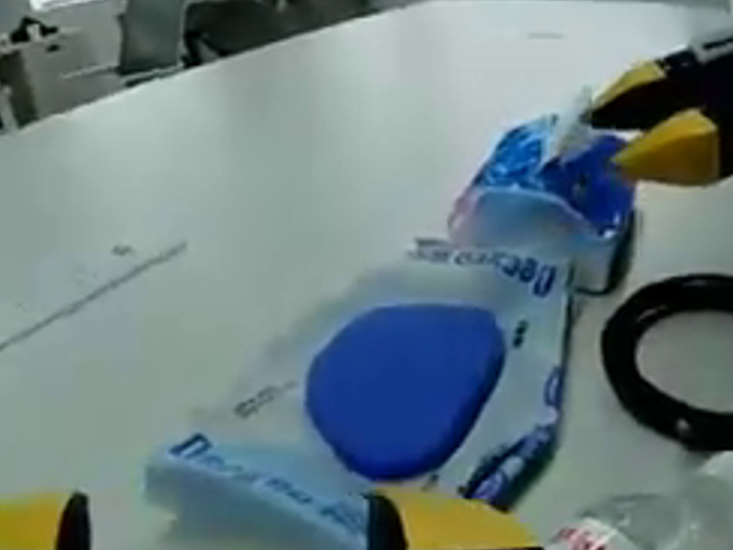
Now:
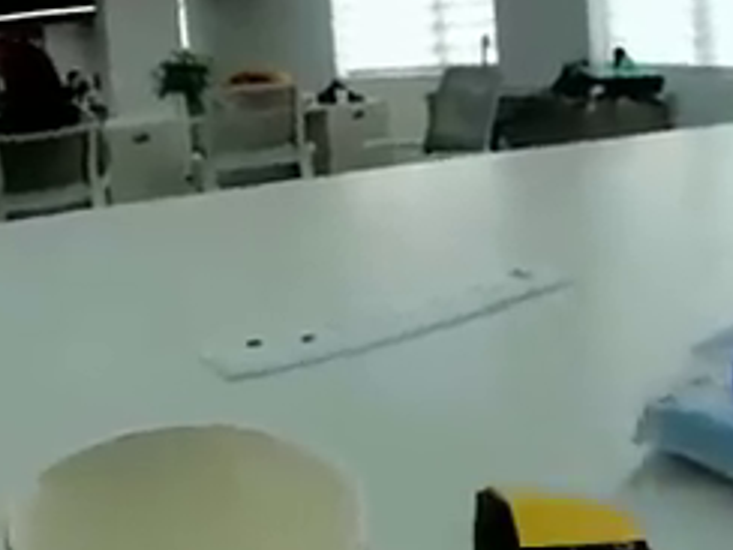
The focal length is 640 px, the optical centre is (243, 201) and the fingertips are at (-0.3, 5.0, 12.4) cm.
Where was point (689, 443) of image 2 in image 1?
[207, 508]
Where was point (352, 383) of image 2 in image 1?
out of view
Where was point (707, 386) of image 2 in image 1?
[266, 406]
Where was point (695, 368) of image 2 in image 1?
[255, 380]
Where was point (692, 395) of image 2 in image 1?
[236, 427]
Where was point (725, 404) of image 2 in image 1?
[286, 431]
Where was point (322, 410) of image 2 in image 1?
out of view
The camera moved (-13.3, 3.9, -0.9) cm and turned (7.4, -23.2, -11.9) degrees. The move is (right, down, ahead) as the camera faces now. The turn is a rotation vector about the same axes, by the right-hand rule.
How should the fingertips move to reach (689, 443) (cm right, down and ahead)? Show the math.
Match in image 1: (207, 508)
Lens distortion: too large to triangulate
Depth ≈ 20.0 cm
Right of the camera ≈ 18.3 cm
Down from the camera ≈ 9.9 cm
Offset = (right, down, depth) − fingertips = (18.3, 9.9, 20.0) − (-0.3, 5.0, 12.4) = (18.6, 4.9, 7.6) cm
Would the fingertips close on that exact spot? no
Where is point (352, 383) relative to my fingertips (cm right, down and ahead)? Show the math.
Match in image 1: out of view, so can't triangulate
Depth ≈ 33.9 cm
Right of the camera ≈ 6.1 cm
Down from the camera ≈ 10.0 cm
Offset = (right, down, depth) − fingertips = (6.1, 10.0, 33.9) − (-0.3, 5.0, 12.4) = (6.4, 5.0, 21.5) cm
Would the fingertips close on that exact spot? no
